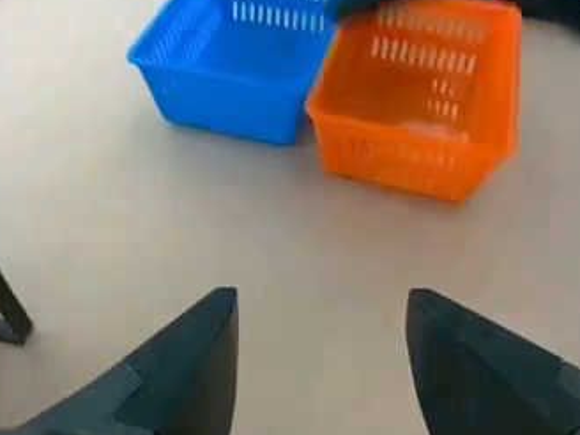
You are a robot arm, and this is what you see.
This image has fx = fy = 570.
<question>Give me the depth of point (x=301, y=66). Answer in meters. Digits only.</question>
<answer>0.420</answer>
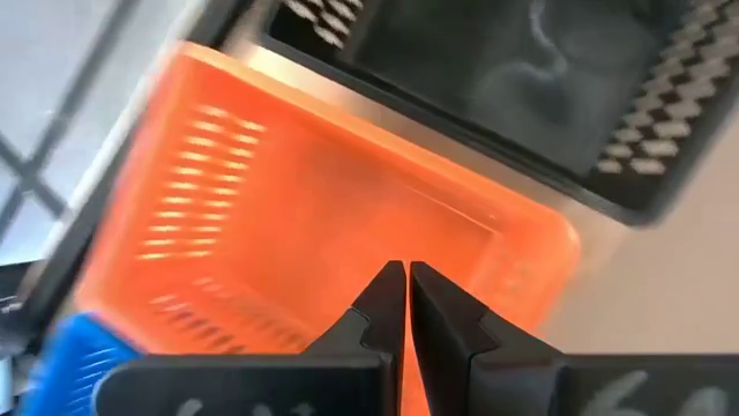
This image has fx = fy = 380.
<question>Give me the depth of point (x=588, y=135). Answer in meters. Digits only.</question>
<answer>0.187</answer>
